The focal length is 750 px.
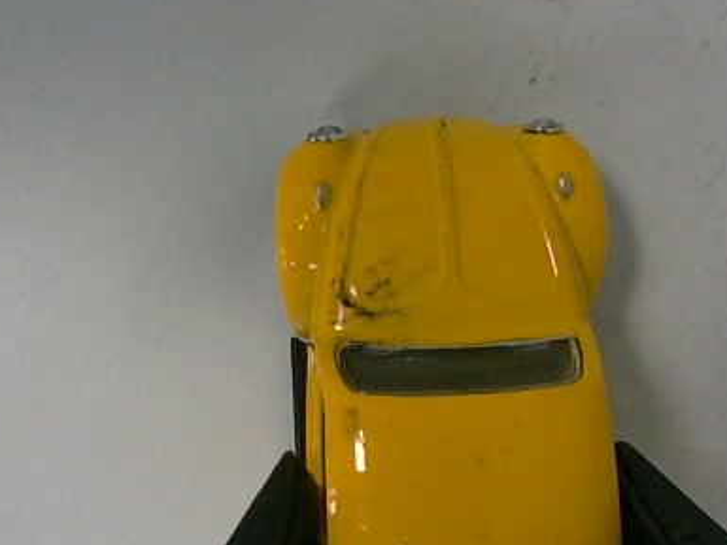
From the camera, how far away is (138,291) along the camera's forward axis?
0.118 m

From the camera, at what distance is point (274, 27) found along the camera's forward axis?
124 millimetres

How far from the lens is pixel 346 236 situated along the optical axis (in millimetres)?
91

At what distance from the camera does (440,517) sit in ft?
0.261

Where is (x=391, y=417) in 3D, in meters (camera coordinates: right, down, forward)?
(0.003, 0.016, 0.083)

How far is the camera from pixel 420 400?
3.29 inches

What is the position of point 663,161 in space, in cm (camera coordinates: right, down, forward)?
(5.0, -1.9, 12.6)

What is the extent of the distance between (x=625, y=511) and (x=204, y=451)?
62 millimetres

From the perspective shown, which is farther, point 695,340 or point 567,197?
point 695,340

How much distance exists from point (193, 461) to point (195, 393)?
0.010m

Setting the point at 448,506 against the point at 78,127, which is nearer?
the point at 448,506

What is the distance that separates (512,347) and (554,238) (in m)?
0.015

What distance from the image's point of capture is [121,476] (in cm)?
11.5

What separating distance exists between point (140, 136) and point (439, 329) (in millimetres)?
63

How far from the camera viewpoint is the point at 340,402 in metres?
0.084

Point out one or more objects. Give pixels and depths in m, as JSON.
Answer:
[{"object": "yellow beetle toy", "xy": [456, 408], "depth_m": 0.083}]

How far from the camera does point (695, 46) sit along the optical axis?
0.421ft
